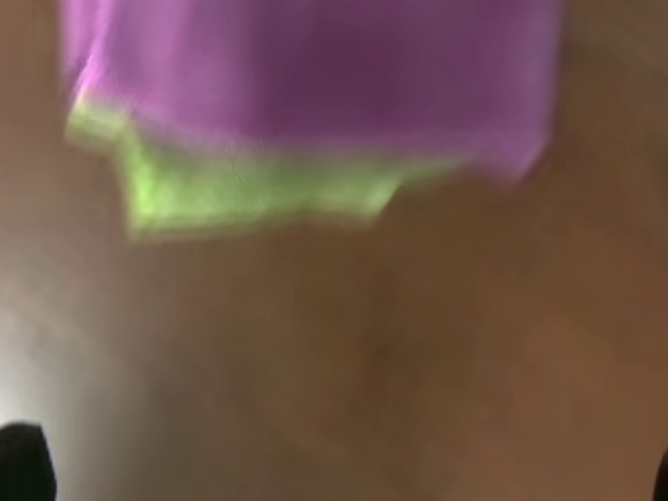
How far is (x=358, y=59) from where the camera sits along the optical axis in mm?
220

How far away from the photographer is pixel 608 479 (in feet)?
1.347

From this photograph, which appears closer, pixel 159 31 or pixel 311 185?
pixel 159 31

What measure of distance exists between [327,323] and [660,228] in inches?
8.44

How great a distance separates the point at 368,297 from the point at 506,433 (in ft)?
0.396

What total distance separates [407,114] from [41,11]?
0.609 ft

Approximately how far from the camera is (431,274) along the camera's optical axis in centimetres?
36.4

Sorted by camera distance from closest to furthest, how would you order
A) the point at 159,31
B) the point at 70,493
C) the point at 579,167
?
the point at 159,31 < the point at 70,493 < the point at 579,167

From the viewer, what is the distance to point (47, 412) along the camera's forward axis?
0.323m

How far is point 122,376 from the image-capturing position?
0.330 metres

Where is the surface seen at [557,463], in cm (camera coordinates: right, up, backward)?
(13.5, -12.9, -40.0)

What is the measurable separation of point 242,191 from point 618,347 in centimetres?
27.6

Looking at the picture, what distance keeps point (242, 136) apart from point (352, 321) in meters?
0.163

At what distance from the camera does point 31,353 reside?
1.042ft

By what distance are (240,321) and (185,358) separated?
3.3 cm

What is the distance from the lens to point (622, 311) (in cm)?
39.8

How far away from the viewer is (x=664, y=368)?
1.348ft

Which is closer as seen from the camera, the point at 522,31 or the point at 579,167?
the point at 522,31

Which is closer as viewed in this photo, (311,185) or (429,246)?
(311,185)

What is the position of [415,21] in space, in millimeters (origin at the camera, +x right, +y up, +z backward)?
(28, 78, -222)

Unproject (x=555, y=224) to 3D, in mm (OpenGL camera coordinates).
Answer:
(128, 15, -379)

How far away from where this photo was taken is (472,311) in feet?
1.222

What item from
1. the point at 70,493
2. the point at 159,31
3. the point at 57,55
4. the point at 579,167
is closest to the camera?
the point at 159,31
